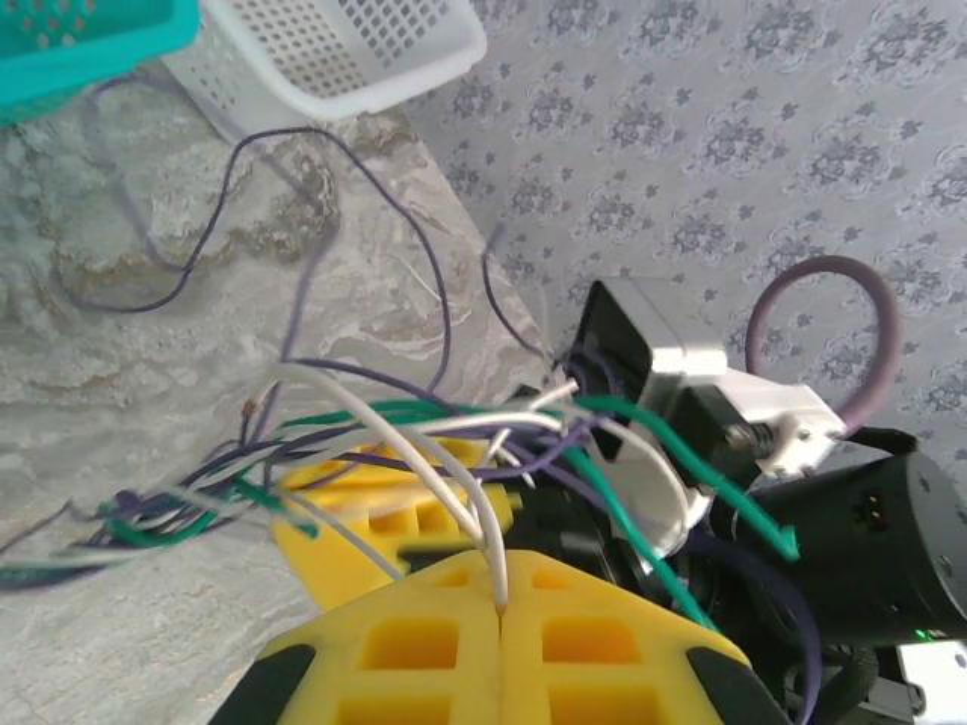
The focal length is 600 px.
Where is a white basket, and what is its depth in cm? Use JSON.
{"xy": [408, 44], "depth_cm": 52.3}
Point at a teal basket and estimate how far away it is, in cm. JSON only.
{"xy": [65, 56], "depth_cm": 24.4}
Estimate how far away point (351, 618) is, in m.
0.070
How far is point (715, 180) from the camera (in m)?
0.529
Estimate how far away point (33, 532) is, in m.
0.270
